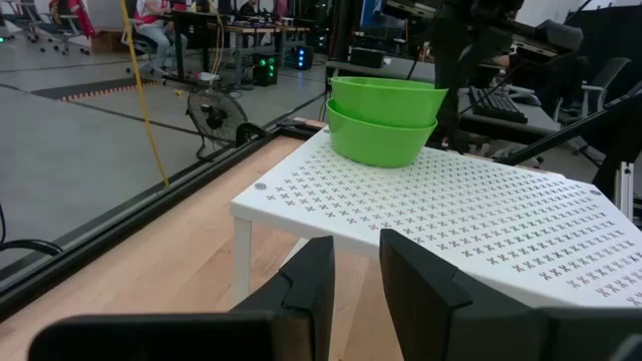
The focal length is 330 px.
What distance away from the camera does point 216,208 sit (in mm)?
516

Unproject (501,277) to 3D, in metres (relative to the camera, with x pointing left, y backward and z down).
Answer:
(-0.104, -0.189, 0.055)

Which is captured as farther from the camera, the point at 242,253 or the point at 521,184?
the point at 521,184

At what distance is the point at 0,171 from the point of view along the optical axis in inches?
75.51

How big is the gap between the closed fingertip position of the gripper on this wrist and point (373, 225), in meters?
0.114

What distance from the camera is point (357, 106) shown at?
1.000ft

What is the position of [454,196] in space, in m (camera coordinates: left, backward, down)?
(-0.113, -0.278, 0.010)

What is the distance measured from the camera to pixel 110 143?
2.421m

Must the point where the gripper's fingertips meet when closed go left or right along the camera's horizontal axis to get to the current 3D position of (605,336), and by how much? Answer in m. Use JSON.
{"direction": "right", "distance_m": 0.021}

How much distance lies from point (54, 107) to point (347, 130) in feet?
12.024

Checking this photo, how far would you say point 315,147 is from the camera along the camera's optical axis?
0.331 meters

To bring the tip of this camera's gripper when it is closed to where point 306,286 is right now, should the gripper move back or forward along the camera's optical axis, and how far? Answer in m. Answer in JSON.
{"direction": "back", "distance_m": 0.041}

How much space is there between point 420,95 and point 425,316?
25.6cm

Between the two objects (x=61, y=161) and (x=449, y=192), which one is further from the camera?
(x=61, y=161)

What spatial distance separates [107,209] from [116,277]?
1660 mm

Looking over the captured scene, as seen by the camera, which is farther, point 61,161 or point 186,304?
point 61,161

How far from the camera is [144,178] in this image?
205.4cm

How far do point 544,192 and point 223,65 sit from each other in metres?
3.905

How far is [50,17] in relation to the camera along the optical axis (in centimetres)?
417.6

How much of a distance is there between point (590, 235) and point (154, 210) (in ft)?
1.644

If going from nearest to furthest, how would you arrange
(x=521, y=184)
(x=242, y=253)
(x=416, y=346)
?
1. (x=416, y=346)
2. (x=242, y=253)
3. (x=521, y=184)

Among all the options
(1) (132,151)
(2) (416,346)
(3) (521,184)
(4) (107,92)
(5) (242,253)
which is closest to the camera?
(2) (416,346)

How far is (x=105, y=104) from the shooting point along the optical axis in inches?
121.22

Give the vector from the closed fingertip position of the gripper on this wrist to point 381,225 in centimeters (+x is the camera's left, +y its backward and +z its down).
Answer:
(-2.9, -11.2, 0.9)

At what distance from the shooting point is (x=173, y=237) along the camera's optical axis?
44.2 cm

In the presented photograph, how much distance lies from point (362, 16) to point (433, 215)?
1198 millimetres

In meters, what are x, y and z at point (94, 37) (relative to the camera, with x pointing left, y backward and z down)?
(3.023, -4.240, -1.932)
